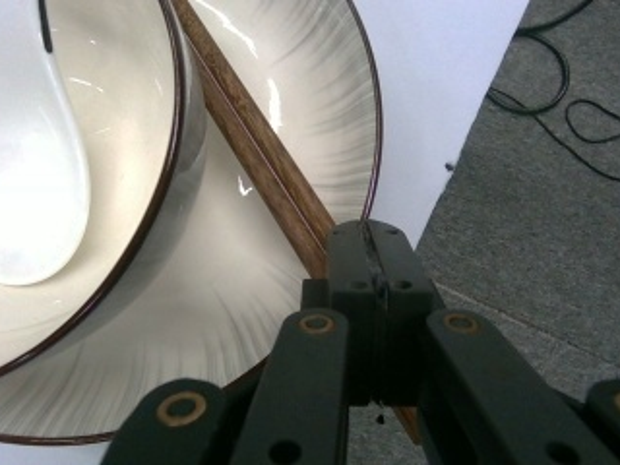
How far is the surface at [117, 105] to the bowl near [126, 210]? Report lengths in cm. Spell it out.
Three centimetres
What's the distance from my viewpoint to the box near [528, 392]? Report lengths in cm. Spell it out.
No box in view
What's the camera depth reading for the chopsticks near [252, 146]? Report lengths in cm. Spell it out.
Eleven centimetres
